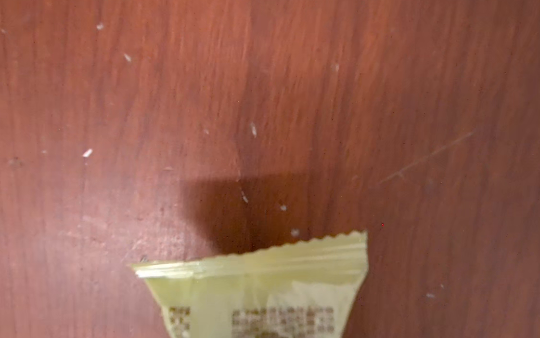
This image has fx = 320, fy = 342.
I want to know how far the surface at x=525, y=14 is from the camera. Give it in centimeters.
7.9cm
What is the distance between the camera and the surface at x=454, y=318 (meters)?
0.094m
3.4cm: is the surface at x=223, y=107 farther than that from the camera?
yes
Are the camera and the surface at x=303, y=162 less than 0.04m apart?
no
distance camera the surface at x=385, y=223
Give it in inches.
3.5in
